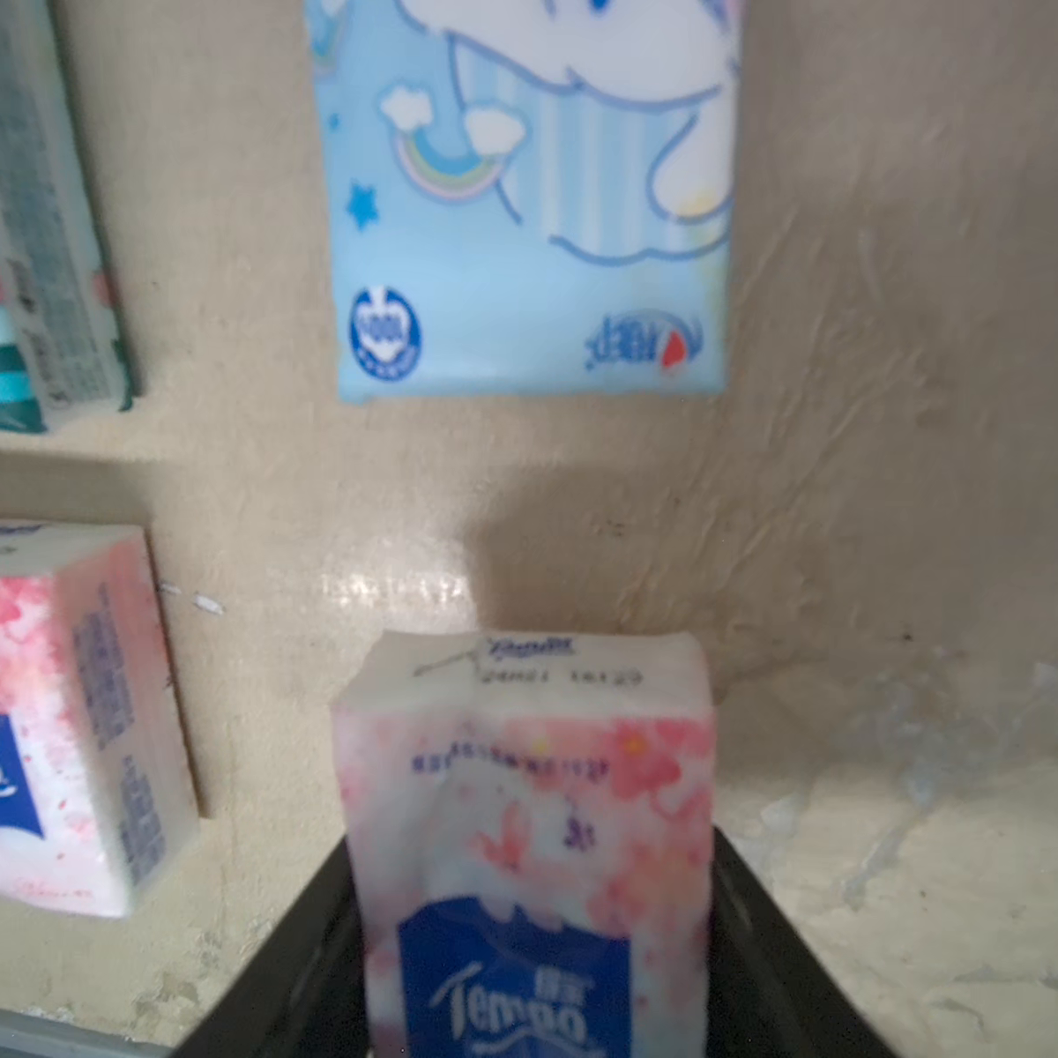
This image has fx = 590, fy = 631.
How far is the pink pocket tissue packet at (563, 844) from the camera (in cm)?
7.4
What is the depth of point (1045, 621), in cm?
9.8
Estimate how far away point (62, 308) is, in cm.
10.2
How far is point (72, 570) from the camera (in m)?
0.111
